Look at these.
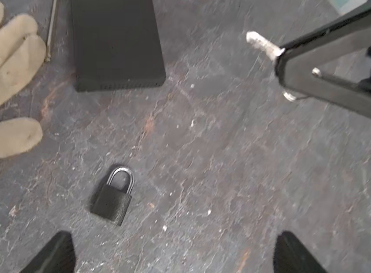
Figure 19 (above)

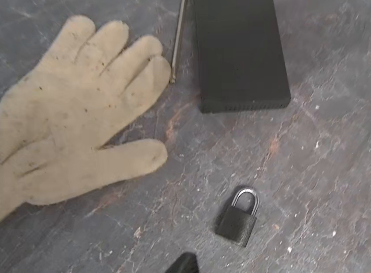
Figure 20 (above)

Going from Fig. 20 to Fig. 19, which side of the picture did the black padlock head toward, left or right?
left
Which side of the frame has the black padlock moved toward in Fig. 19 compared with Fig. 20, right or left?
left
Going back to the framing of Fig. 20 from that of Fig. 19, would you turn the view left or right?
left
